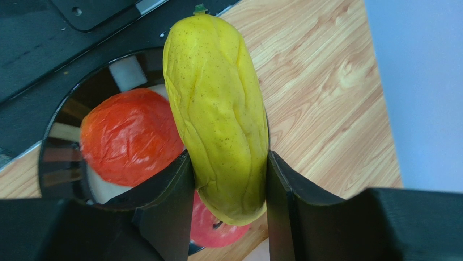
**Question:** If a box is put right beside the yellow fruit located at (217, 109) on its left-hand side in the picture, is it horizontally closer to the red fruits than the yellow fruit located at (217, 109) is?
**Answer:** yes

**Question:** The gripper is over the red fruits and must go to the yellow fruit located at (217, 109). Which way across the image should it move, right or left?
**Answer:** right

